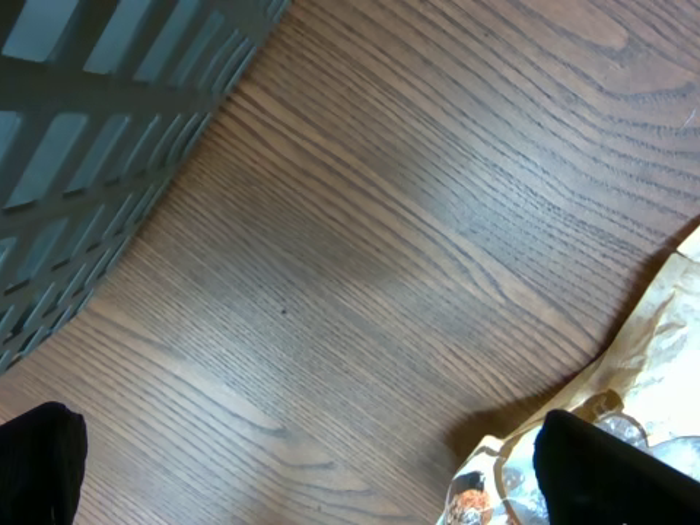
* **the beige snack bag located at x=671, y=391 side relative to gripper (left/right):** right
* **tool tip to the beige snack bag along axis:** 11.0 cm
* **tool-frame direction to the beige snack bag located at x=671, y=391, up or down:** down
